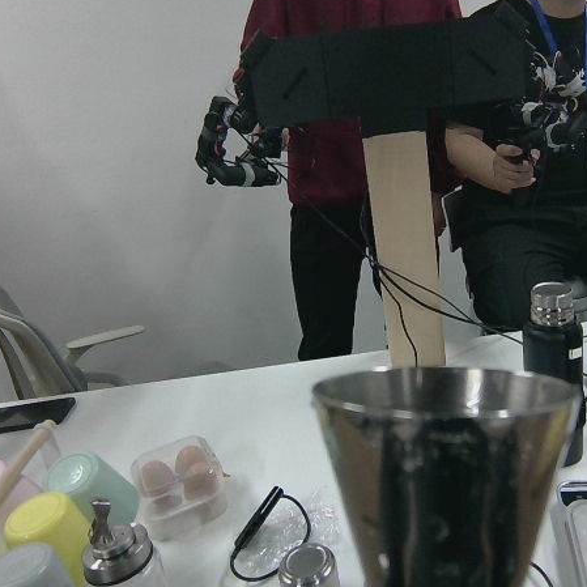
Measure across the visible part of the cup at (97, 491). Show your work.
True span ≈ 9.7 cm
Edge pixels: (56, 462), (135, 518)
Span in pixels = √((135 - 56)² + (518 - 462)²) = 97 px
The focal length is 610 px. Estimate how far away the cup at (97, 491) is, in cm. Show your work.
Distance = focal length × true span / span in pixels = 610 × 9.7 / 97 = 61.0 cm
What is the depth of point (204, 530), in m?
0.72
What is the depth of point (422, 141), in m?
0.92
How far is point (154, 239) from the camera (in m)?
2.19
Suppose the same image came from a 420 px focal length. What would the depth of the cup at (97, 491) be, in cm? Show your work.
Distance = focal length × true span / span in pixels = 420 × 9.7 / 97 = 42.0 cm
